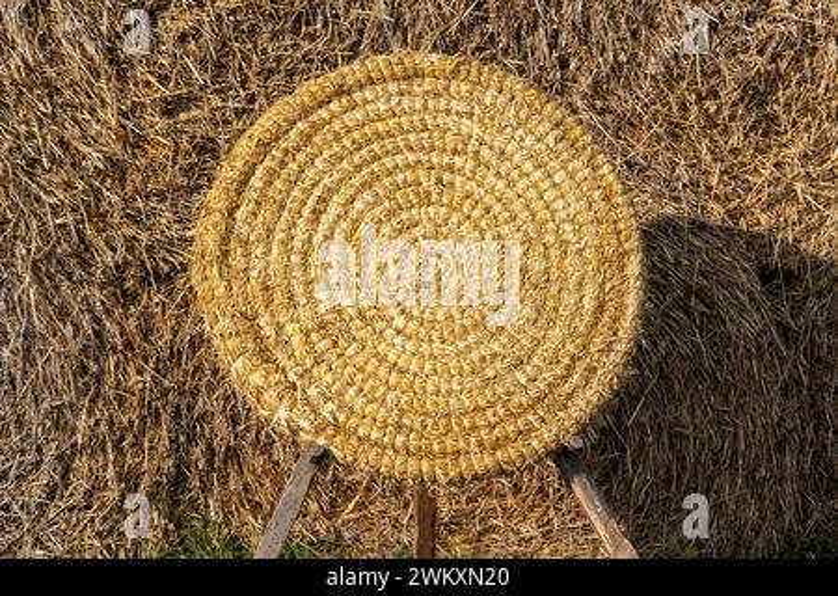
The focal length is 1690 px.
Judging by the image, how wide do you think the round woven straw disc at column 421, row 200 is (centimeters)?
97.1 cm
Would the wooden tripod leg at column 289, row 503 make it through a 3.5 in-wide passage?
yes
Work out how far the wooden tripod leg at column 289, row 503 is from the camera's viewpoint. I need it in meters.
3.705 m
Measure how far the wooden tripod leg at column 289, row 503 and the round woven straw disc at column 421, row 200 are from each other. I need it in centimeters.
72.6 cm
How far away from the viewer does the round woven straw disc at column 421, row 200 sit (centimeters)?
372.8 cm
